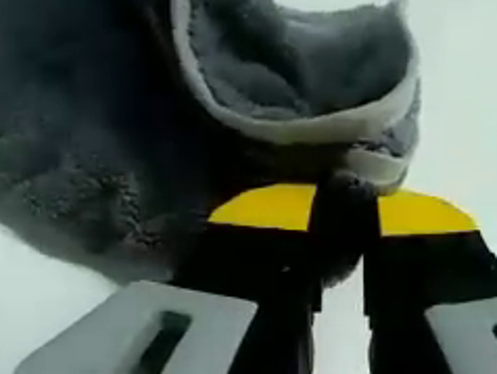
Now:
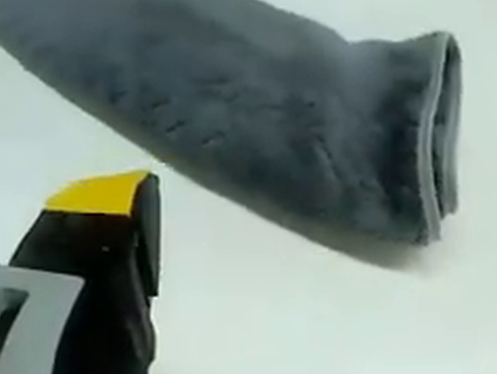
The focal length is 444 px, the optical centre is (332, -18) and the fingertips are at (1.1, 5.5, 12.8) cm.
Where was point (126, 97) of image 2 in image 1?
out of view
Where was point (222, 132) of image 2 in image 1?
[14, 124]
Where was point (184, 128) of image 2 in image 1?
out of view
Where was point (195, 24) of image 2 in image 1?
out of view
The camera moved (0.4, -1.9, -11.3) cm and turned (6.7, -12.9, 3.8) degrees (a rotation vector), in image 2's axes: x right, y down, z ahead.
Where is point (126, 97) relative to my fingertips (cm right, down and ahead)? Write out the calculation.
Match in image 1: out of view, so can't triangulate
Estimated depth ≈ 22.9 cm
Right of the camera ≈ -11.8 cm
Down from the camera ≈ 6.6 cm
Offset = (right, down, depth) - fingertips = (-11.8, 6.6, 22.9) - (1.1, 5.5, 12.8) = (-12.9, 1.1, 10.1) cm
Between the fingers? no
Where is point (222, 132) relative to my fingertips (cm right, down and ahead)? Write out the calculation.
Match in image 1: (14, 124)
Lens distortion: too large to triangulate
Estimated depth ≈ 22.9 cm
Right of the camera ≈ -6.1 cm
Down from the camera ≈ 8.3 cm
Offset = (right, down, depth) - fingertips = (-6.1, 8.3, 22.9) - (1.1, 5.5, 12.8) = (-7.2, 2.8, 10.1) cm
Between the fingers? no
